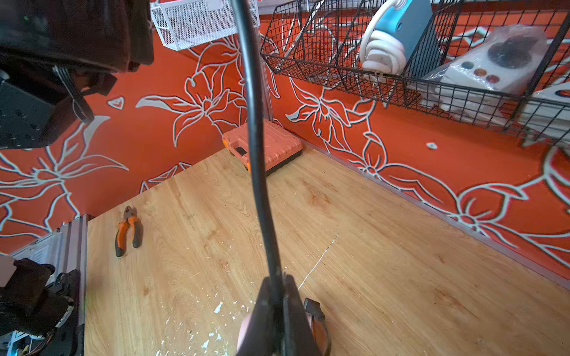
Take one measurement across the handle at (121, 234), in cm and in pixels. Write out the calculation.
True size ≈ 9.8 cm
Edge pixels: (119, 256), (123, 220)
Apparent size = sqrt((123 - 119)^2 + (256 - 220)^2) = 36 px
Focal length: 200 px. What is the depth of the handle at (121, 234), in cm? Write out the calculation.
Distance from the camera = focal length * true size / apparent size = 200 * 9.8 / 36 = 54.4 cm
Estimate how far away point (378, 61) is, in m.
0.25
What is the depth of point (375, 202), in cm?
50.7
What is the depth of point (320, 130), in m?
0.69
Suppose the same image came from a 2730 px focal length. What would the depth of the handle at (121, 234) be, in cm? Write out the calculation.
Distance from the camera = focal length * true size / apparent size = 2730 * 9.8 / 36 = 743.2 cm
